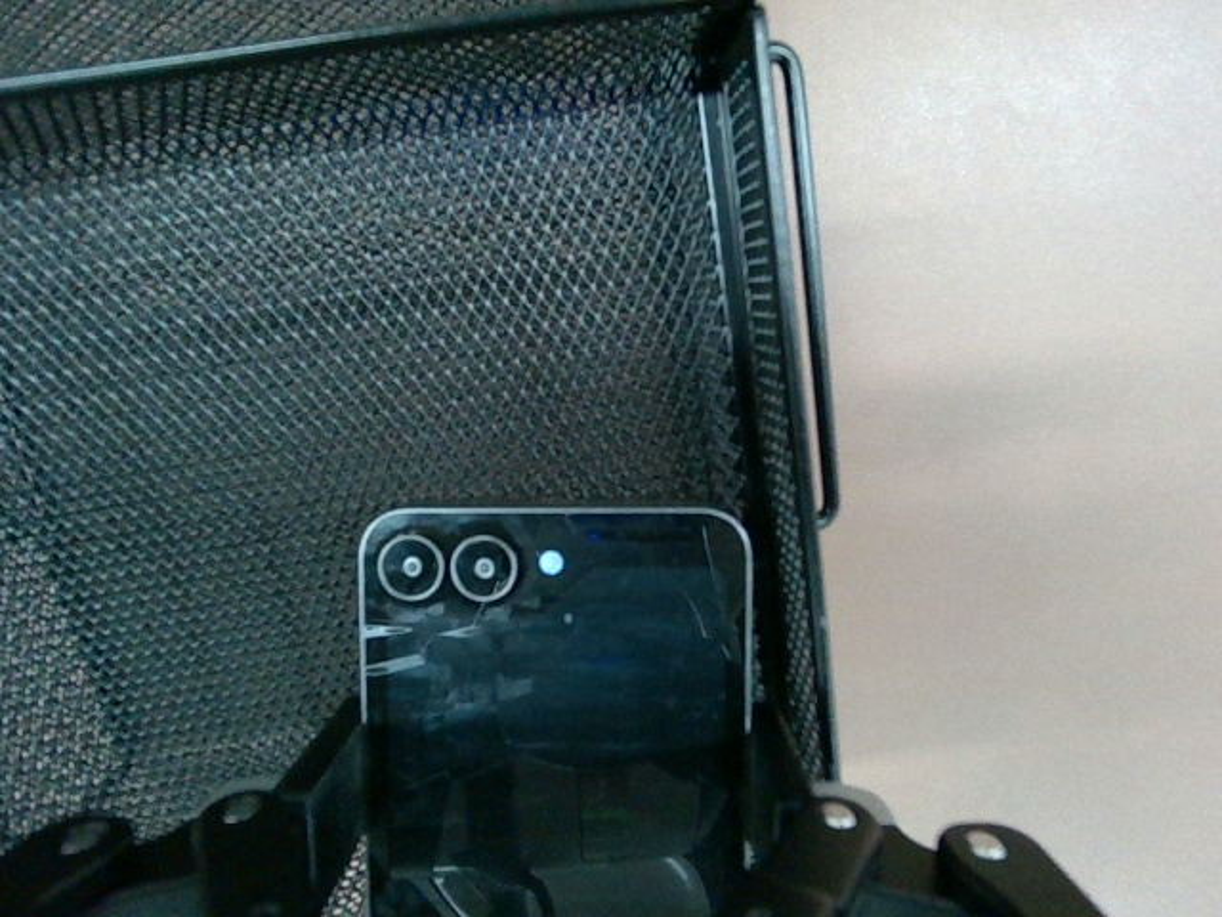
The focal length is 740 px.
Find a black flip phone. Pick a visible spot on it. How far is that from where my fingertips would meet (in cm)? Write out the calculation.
Where the fingertips would meet: pixel (567, 730), depth ≈ 16.4 cm
Black flip phone: pixel (558, 654), depth ≈ 14.4 cm
Forward = object depth − fingertip depth = 14.4 − 16.4 = -2.0 cm
Right of the fingertips ≈ 0.0 cm
Down from the fingertips ≈ -2.2 cm
Straight-line distance = √(forward² + right² + down²) = √((-2.0)² + 0.0² + (-2.2)²) = 3.0 cm
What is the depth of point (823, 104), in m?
0.252
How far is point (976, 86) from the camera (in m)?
0.253
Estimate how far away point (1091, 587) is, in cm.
29.8
